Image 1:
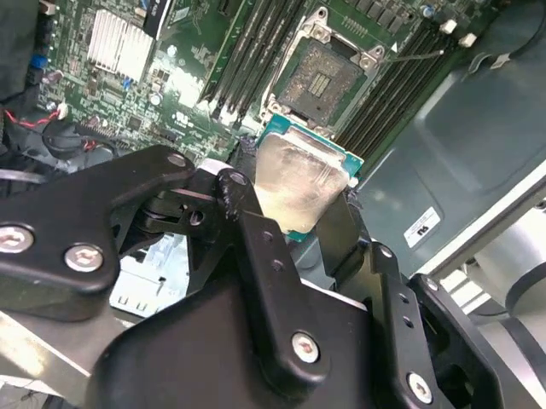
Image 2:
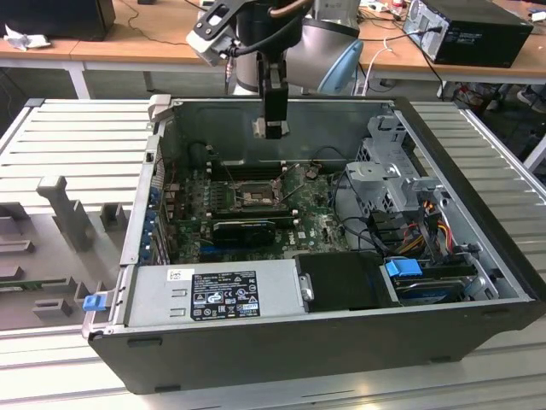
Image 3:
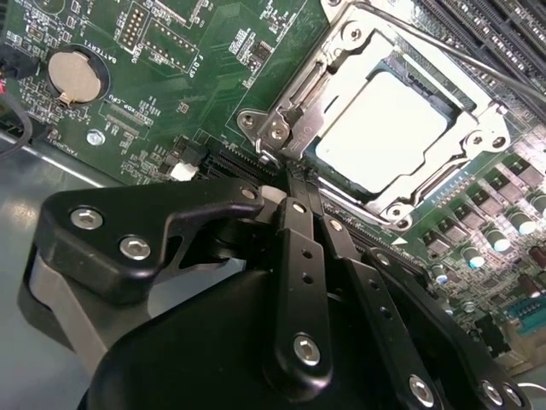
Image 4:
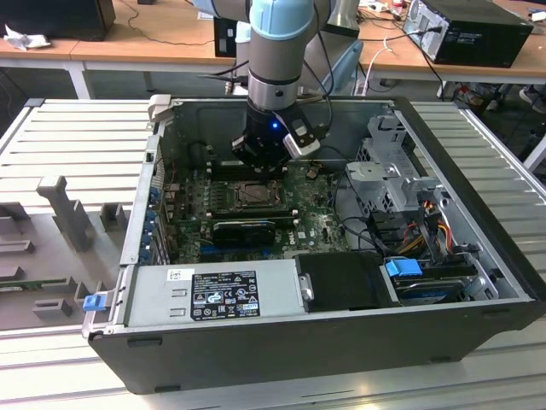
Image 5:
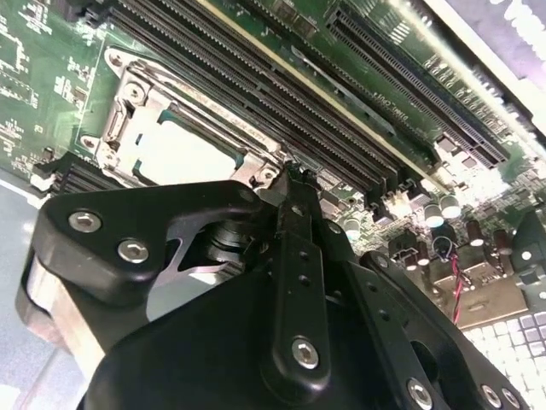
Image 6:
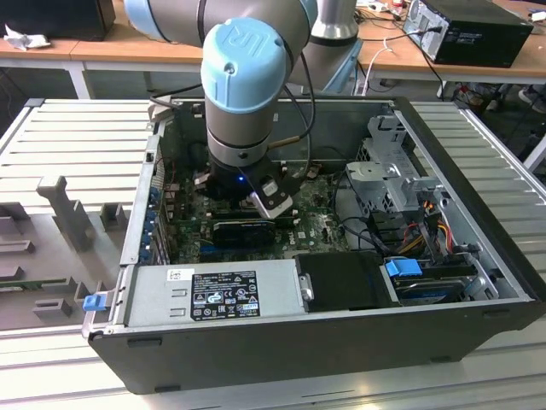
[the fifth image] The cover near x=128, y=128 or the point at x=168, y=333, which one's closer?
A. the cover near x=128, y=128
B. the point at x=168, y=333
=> B. the point at x=168, y=333
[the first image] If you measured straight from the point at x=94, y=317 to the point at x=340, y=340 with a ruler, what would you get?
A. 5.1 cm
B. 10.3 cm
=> A. 5.1 cm
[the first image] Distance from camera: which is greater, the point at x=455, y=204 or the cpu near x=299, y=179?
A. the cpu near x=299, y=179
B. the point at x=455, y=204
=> B. the point at x=455, y=204
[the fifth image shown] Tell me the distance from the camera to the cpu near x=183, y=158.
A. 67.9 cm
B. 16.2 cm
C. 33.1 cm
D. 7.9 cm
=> B. 16.2 cm
